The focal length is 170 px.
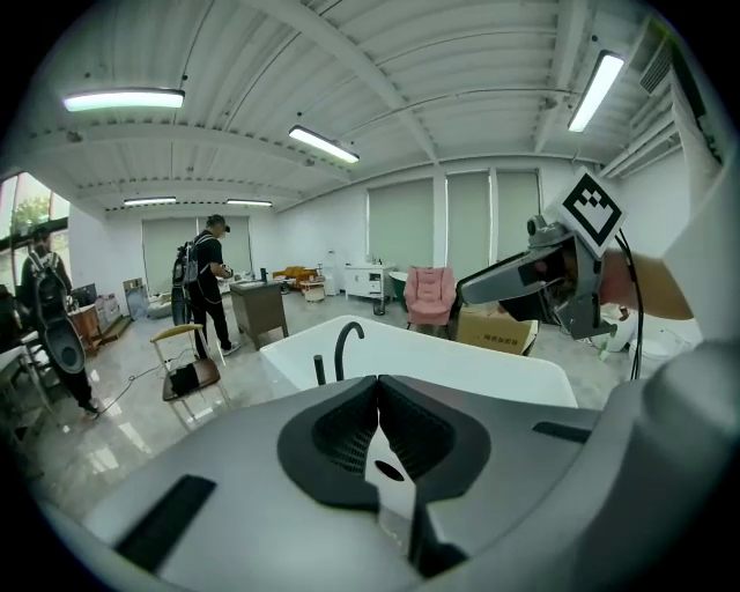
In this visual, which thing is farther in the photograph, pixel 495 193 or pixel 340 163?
pixel 340 163

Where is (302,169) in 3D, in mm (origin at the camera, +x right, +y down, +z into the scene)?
(-1449, -2573, 3000)

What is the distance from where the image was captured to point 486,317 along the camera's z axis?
154.8cm

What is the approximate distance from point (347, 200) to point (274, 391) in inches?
162.35

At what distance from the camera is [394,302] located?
3.624 metres

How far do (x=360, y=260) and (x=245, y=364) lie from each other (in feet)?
10.236

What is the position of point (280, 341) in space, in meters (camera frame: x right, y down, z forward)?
(-0.571, 0.295, 0.985)

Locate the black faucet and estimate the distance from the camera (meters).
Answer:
[339, 360], 0.485 meters

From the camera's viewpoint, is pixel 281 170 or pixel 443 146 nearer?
pixel 443 146

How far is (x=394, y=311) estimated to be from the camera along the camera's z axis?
10.306ft

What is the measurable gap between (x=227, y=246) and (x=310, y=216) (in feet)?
8.712

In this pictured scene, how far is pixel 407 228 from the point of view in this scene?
3354 mm

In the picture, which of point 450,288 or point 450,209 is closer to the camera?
point 450,288

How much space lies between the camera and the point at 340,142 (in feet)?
6.890

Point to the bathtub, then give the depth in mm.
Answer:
(463,369), 814 mm

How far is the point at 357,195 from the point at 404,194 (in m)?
1.125

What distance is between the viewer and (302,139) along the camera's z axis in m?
1.609

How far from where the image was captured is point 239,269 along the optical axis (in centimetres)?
464.6

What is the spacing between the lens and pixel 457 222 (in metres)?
2.824
